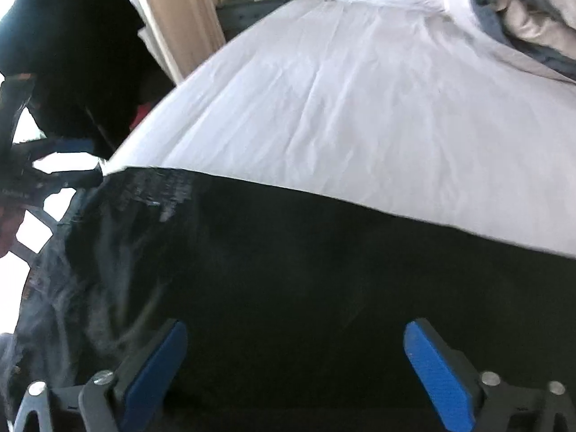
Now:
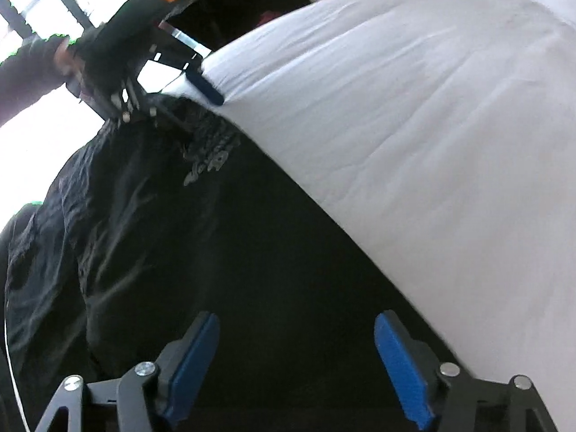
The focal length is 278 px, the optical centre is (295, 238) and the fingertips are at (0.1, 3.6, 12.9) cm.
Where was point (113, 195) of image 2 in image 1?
[97, 260]
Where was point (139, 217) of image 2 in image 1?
[138, 256]
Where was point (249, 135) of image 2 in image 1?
[197, 171]
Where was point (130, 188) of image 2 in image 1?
[114, 244]
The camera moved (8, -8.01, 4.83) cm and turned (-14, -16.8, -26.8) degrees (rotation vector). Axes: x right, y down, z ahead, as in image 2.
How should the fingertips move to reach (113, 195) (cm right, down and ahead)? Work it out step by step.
Same point in image 1: (97, 260)
Lens distortion: large, but it mostly cancels out here
Without the rotation = (97, 260) rotated by (14, 16.8, 26.8) degrees = (218, 130)
Shift in x = 218 - 113 = 105 px
Pixels from centre = 218 - 295 = -77 px
Depth = (focal length × move right - pixels from centre × move ahead) / shift = (278 × 8 - (-77) × 4.83) / 105 = (2224 - (-371.91)) / 105 = 2595.91 / 105 = 24.7 cm
Right of the camera ≈ -19.3 cm
Down from the camera ≈ -4.6 cm
Offset = (right, down, depth) - fingertips = (-19.3, -4.6, 24.7) - (0.1, 3.6, 12.9) = (-19.4, -8.2, 11.8) cm
Is that point where the fingertips would close? no
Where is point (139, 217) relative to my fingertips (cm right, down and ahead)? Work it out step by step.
Same point in image 1: (138, 256)
Lens distortion: large, but it mostly cancels out here
Without the rotation = (138, 256) rotated by (14, 16.8, 26.8) degrees = (249, 141)
Shift in x = 249 - 139 = 110 px
Pixels from centre = 249 - 295 = -46 px
Depth = (focal length × move right - pixels from centre × move ahead) / shift = (278 × 8 - (-46) × 4.83) / 110 = (2224 - (-222.18)) / 110 = 2446.18 / 110 = 22.2 cm
Right of the camera ≈ -14.1 cm
Down from the camera ≈ -2.0 cm
Offset = (right, down, depth) - fingertips = (-14.1, -2.0, 22.2) - (0.1, 3.6, 12.9) = (-14.2, -5.6, 9.3) cm
Is that point where the fingertips would close? no
